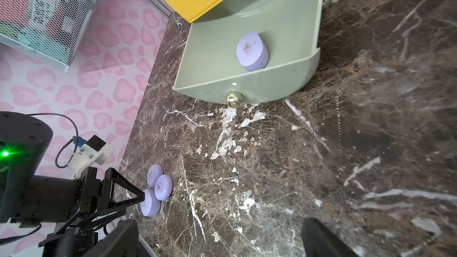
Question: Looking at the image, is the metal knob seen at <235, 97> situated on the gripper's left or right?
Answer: right

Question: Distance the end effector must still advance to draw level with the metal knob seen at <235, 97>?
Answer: 16.0 cm

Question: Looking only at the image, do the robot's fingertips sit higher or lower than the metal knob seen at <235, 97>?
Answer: lower

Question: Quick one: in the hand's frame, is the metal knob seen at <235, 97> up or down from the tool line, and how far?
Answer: up by 2.4 cm

